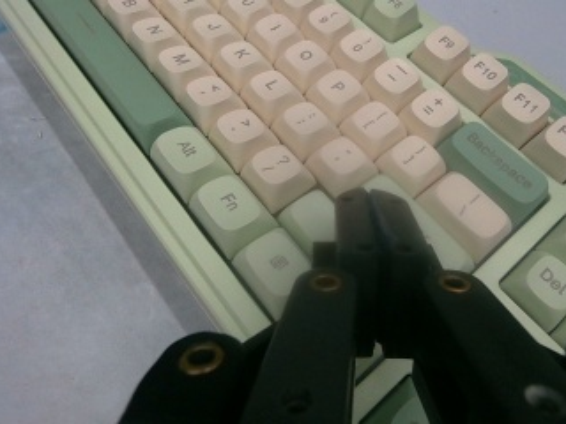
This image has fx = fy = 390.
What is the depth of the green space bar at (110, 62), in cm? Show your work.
Actual size ≈ 1.7 cm
Endpoints: (91, 78), (130, 48)
Size in pixels = √((130 - 91)² + (78 - 48)²) = 49 px
Depth = focal length × actual size / size in pixels = 390 × 1.7 / 49 = 13.5 cm
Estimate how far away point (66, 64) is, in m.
0.138
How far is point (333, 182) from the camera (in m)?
0.119
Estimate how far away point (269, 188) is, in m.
0.115
